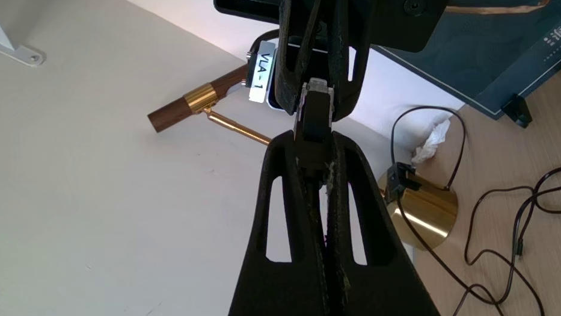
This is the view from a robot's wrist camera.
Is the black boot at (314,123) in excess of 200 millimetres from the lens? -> No.
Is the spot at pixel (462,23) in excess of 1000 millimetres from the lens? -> No.
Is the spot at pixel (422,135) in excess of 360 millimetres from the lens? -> Yes.
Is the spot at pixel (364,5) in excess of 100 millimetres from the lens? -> Yes.
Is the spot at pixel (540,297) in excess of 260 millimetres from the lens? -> Yes.
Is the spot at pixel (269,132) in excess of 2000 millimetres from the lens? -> No.
